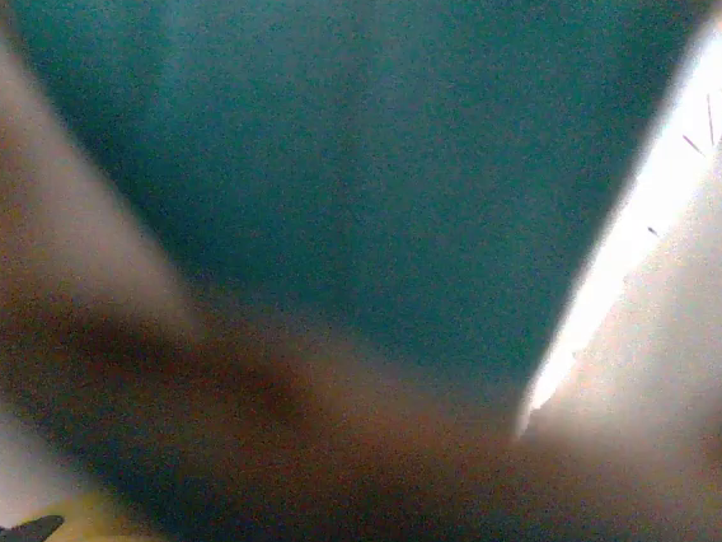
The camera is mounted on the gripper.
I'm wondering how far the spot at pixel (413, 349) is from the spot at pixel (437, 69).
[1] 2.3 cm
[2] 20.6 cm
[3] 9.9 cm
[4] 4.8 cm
3
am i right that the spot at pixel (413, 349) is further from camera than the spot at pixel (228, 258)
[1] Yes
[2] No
1
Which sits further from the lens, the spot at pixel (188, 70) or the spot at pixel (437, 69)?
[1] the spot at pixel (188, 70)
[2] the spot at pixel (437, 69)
2
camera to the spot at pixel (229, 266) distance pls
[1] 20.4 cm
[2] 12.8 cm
2
